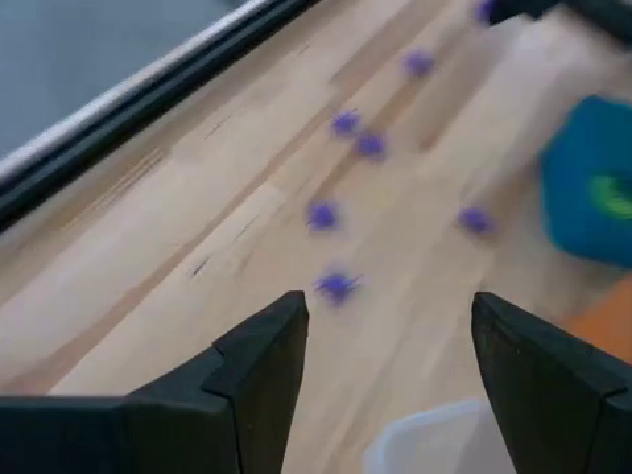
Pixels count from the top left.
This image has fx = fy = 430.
Depth reading at pixel (441,260) (cm)? 32.5 cm
Looking at this photo, is pixel (182,27) farther from the camera than pixel (298,376)? Return a boolean. true
quick q: pixel (27,94) under 280 cm from the cam? Return a boolean. true
how far away is pixel (27,94) from pixel (182,27)
Use cm. 56.3 cm
How much farther from the viewer is pixel (347,90) than pixel (243,380) (cm)? 32.6 cm
how far away is pixel (243,380) from pixel (433,221)
Use cm. 29.9 cm
quick q: pixel (433,221) under 20 cm from the cam? Return a boolean. false
